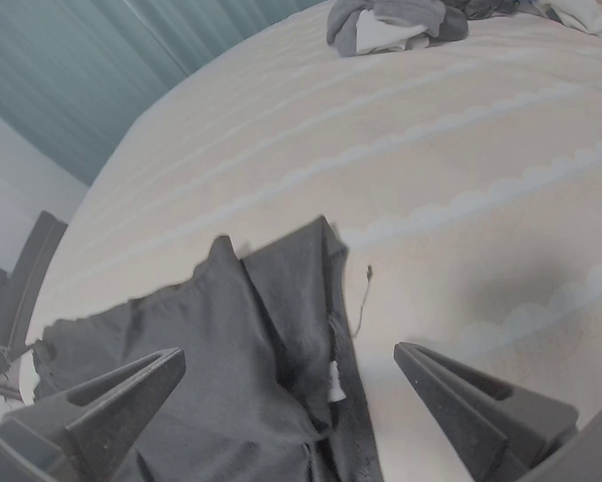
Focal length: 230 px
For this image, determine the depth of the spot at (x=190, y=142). Maybe 0.372m.
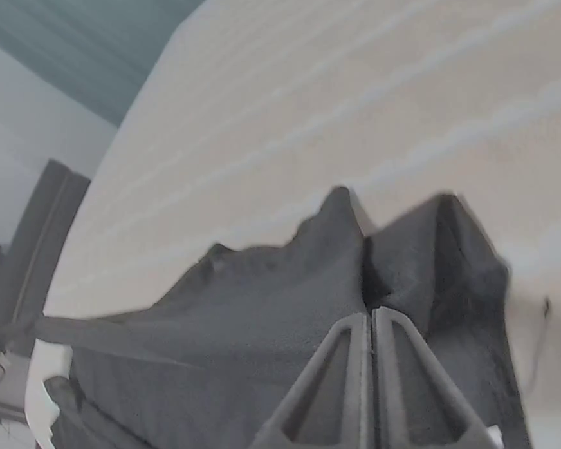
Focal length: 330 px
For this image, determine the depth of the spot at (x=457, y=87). Maybe 0.175m.
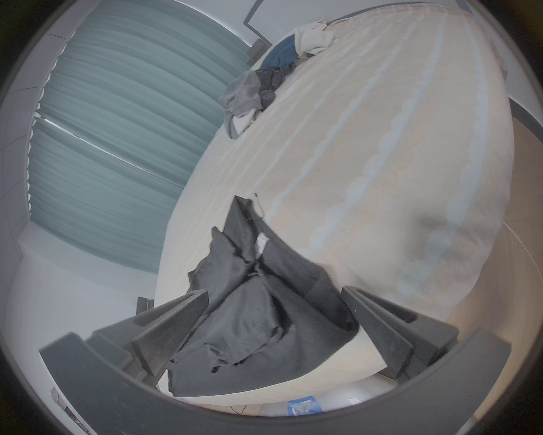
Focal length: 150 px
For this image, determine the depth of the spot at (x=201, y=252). Maybe 0.329m.
